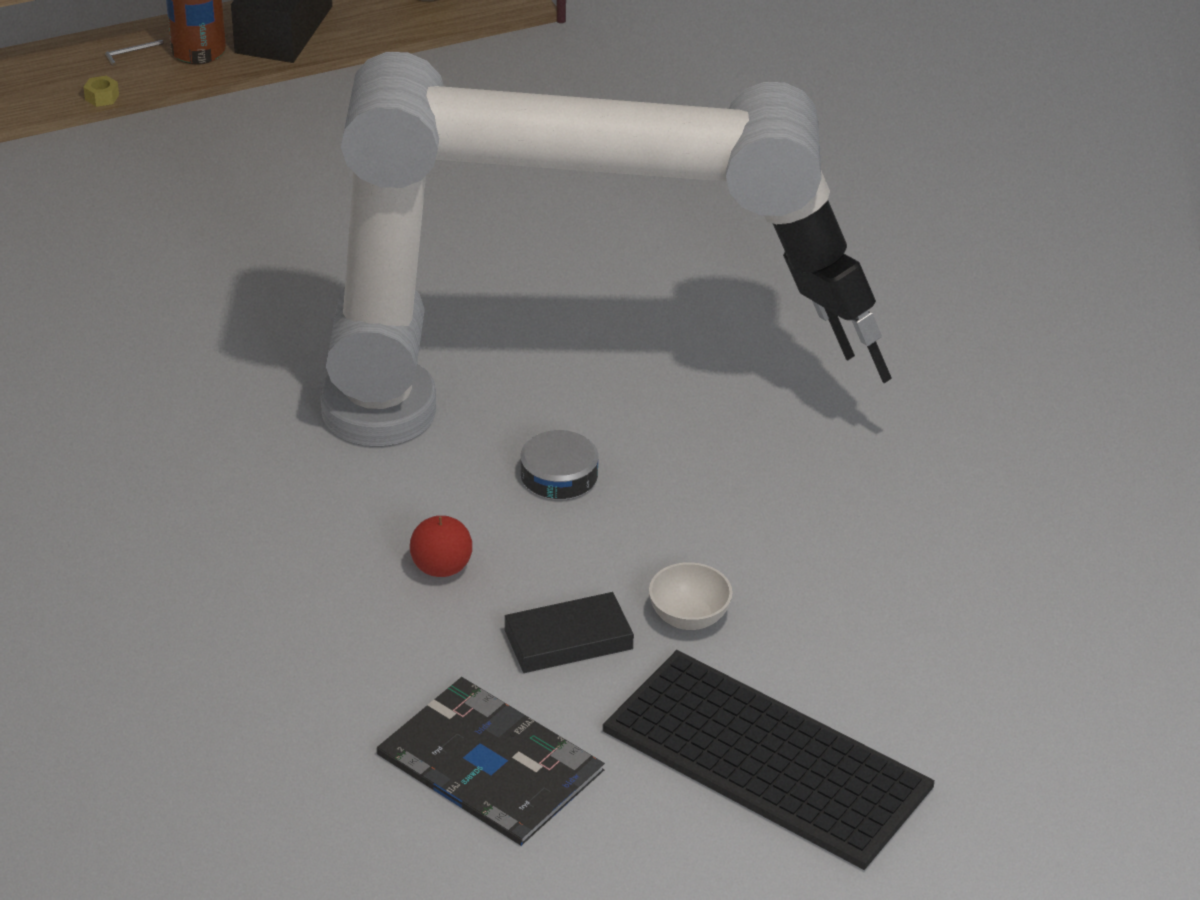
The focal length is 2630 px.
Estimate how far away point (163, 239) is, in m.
3.21
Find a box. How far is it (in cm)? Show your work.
Position in the image: (568, 632)
Edges: (511, 644), (626, 619)
Size in pixels = √((626 - 511)² + (644 - 619)²) = 118 px
True size ≈ 12.2 cm
Distance from the camera = focal length · true size / size in pixels = 2630 · 12.2 / 118 = 271.9 cm
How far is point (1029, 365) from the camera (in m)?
3.05
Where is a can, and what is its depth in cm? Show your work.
Position in the image: (559, 465)
Edges: (521, 465), (597, 465)
Size in pixels = 597 - 521 = 76 px
True size ≈ 8.2 cm
Distance from the camera = focal length · true size / size in pixels = 2630 · 8.2 / 76 = 283.8 cm
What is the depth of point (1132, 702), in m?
2.64
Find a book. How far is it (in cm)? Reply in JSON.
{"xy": [491, 760], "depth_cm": 254.9}
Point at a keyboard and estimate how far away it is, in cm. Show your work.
Position in the image: (770, 758)
Edges: (639, 687), (900, 826)
Size in pixels = √((900 - 639)² + (826 - 687)²) = 296 px
True size ≈ 30.0 cm
Distance from the camera = focal length · true size / size in pixels = 2630 · 30.0 / 296 = 266.6 cm
